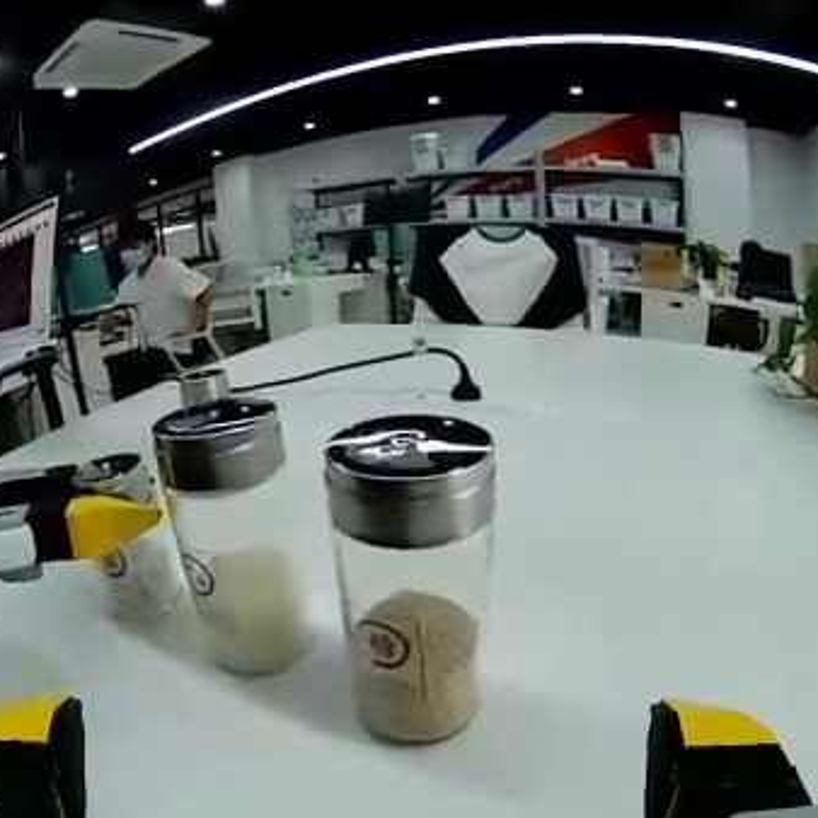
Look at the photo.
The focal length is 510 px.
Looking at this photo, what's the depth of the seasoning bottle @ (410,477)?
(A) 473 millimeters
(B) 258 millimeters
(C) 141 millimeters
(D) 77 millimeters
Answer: C
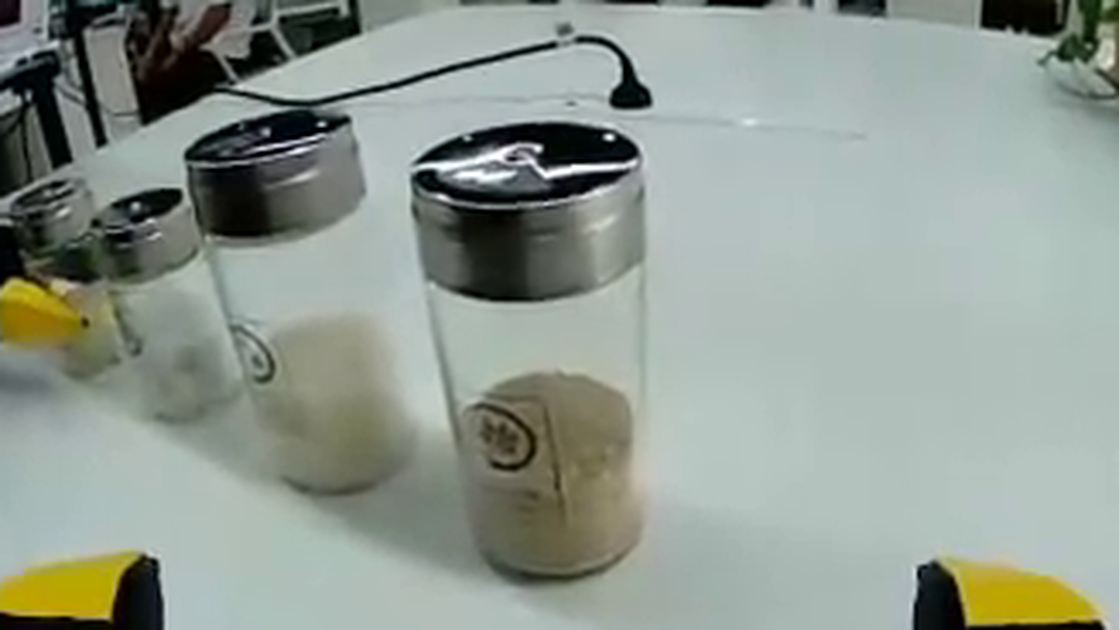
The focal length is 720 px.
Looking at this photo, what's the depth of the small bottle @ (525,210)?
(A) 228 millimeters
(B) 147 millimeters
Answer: B
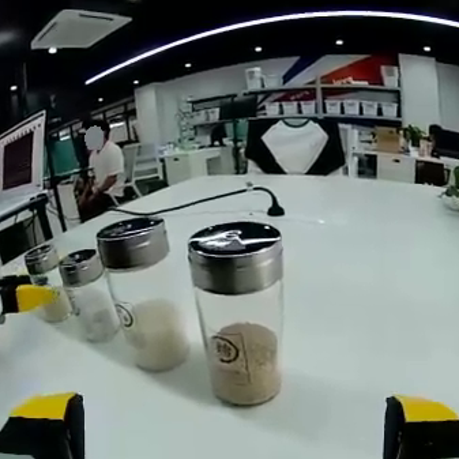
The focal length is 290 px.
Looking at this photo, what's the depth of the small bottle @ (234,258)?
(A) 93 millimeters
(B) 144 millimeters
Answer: B
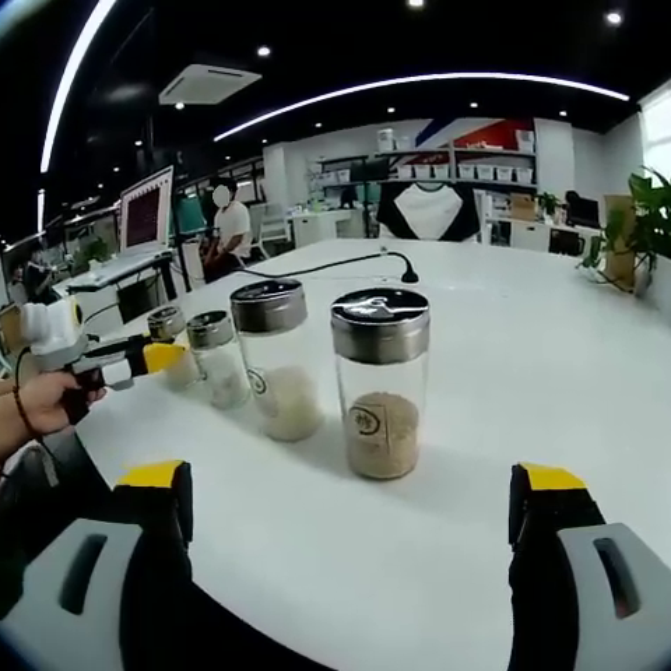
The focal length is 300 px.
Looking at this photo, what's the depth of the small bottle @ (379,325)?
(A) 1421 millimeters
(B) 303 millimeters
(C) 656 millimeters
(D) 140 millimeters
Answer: D
